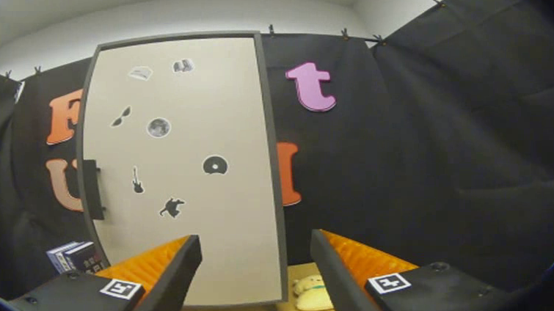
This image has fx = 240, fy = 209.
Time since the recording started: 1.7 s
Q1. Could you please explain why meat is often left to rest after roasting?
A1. Resting lets the juices settle back through the meat, so it stays moist when it is carved.

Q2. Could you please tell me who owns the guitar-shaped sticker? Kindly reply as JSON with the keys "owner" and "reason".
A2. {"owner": null, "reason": "I can't tell who owns it from a photo."}

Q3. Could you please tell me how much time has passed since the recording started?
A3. It has been 1.7 seconds since the recording started.

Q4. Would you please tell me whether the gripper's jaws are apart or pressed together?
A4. The gripper's jaws are apart.

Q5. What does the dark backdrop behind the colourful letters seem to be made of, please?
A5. Black fabric

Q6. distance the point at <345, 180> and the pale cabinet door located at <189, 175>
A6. The estimated distance from the pale cabinet door located at <189, 175> to the point at <345, 180> is 65.1cm.

